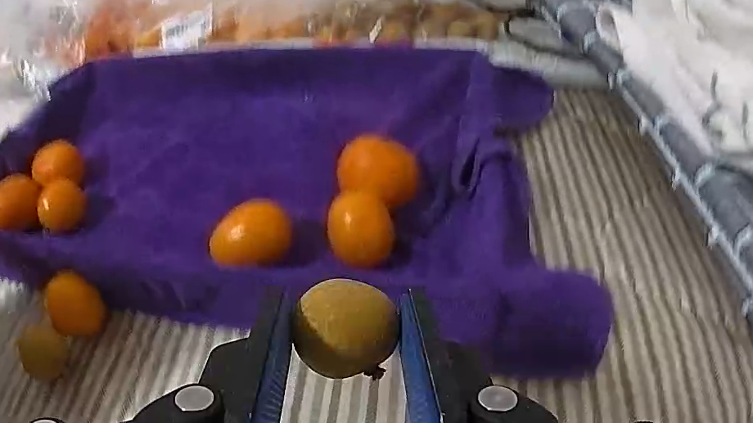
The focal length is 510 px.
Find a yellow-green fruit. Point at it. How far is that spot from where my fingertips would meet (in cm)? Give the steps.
Where the fingertips would meet: at (349, 313), depth: about 12.9 cm
Yellow-green fruit: at (346, 328), depth: about 10.9 cm
Forward = object depth - fingertip depth = 10.9 - 12.9 = -2.0 cm
Right of the fingertips: about -0.1 cm
Down from the fingertips: about -0.2 cm
Straight-line distance = sqrt(forward^2 + right^2 + down^2) = sqrt((-2.0)^2 + (-0.1)^2 + (-0.2)^2) = 2.0 cm
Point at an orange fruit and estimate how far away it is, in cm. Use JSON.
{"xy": [74, 303], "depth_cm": 21.8}
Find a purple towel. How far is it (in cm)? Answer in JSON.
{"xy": [254, 110], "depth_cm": 36.0}
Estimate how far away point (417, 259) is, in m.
0.24
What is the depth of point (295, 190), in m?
0.29
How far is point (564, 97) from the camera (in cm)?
34.8
